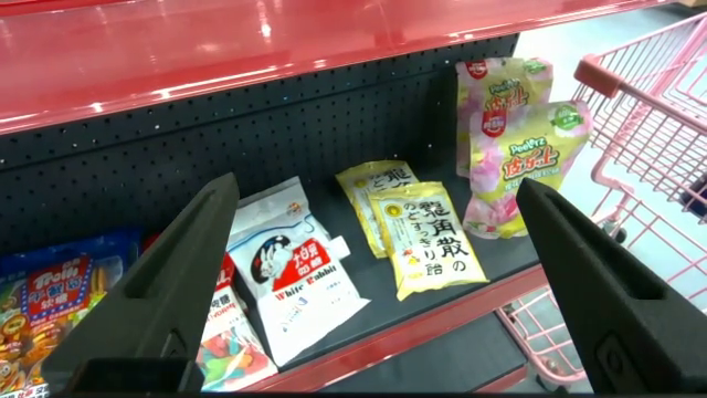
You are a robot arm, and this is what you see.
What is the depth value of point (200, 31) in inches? 6 inches.
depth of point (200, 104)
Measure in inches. 19 inches.
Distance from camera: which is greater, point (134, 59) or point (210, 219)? Point (134, 59).
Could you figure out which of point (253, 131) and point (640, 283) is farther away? Point (253, 131).
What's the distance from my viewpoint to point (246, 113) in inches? 20 inches.
